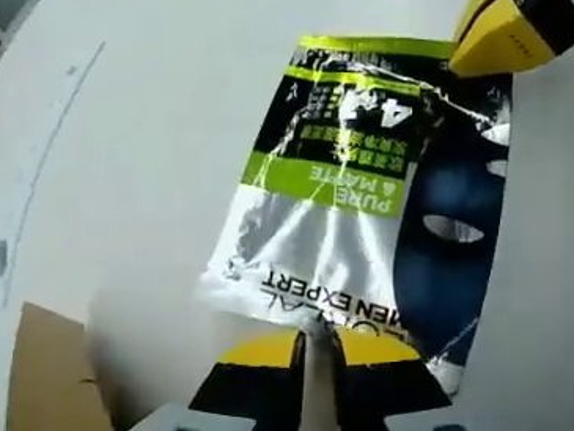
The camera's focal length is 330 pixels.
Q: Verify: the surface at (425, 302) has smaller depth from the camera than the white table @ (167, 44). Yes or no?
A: yes
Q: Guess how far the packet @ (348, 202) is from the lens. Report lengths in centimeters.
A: The z-distance from the camera to the packet @ (348, 202) is 14.2 centimeters.
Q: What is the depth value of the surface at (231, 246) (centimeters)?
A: Along the camera's viewing axis, the surface at (231, 246) is 15.8 centimeters out.
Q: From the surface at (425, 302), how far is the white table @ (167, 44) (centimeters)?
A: Measured in 3D, the distance from the surface at (425, 302) to the white table @ (167, 44) is 24.8 centimeters.
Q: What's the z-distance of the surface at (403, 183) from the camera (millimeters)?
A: Relative to the camera, the surface at (403, 183) sits at a depth of 136 millimeters.
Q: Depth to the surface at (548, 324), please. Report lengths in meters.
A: In this image, the depth of the surface at (548, 324) is roughly 0.101 meters.
